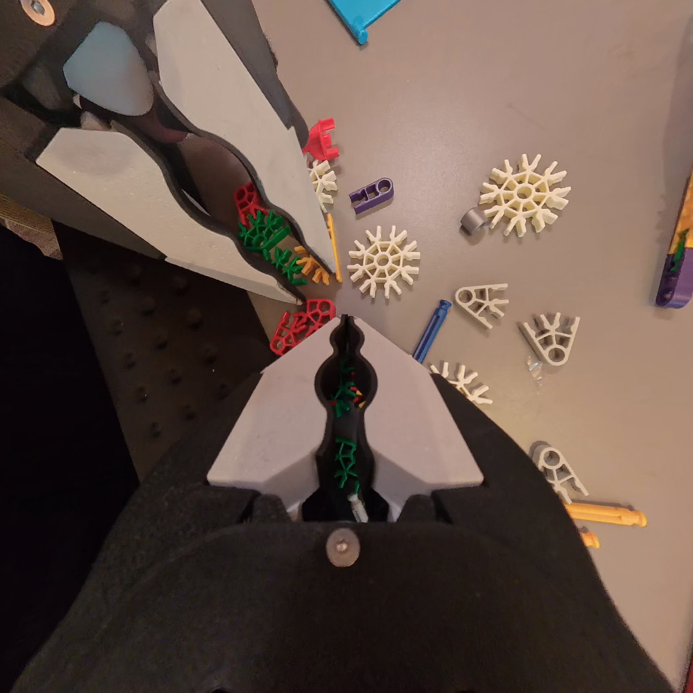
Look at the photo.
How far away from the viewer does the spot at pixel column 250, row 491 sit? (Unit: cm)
6.2 cm

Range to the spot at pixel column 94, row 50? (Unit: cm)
8.9 cm

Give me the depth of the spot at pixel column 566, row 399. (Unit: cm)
13.3 cm

